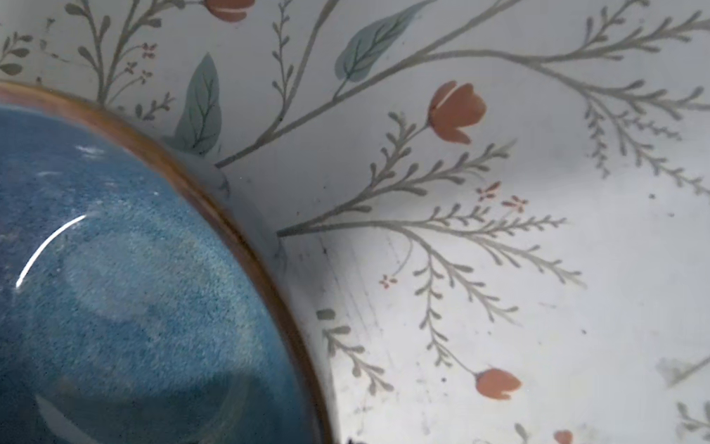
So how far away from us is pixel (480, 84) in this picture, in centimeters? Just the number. 14
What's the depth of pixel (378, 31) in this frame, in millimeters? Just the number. 136
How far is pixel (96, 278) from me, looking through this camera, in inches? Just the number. 6
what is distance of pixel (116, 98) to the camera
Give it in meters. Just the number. 0.14
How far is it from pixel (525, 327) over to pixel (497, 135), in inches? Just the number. 2
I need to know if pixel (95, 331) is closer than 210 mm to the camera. yes
